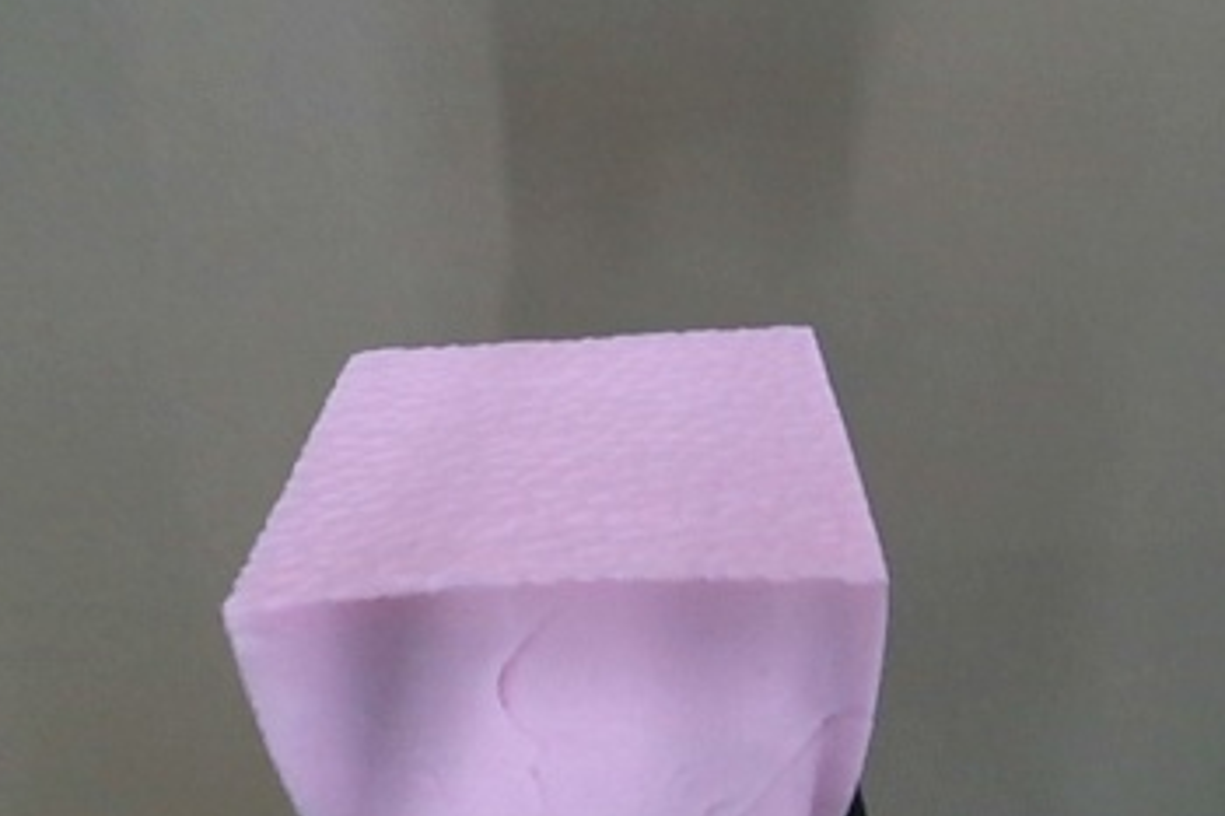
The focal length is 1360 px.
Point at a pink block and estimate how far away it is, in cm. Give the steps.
Position in the image: (558, 611)
Edge pixels: (263, 731), (874, 699)
Size in the image = √((874 - 263)² + (731 - 699)²) = 612 px
Real size ≈ 5.7 cm
Distance = focal length · real size / size in the image = 1360 · 5.7 / 612 = 12.7 cm
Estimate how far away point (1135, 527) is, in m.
0.29
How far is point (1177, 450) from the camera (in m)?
0.28
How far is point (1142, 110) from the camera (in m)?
0.26
